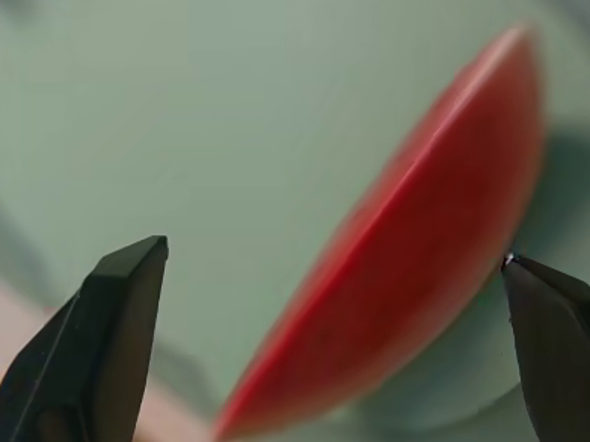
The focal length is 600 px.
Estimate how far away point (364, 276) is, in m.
0.155
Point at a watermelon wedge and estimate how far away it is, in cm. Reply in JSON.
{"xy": [417, 248], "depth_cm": 15.3}
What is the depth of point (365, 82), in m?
0.216
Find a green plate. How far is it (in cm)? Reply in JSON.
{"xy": [213, 61], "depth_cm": 25.2}
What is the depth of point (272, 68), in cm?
23.7
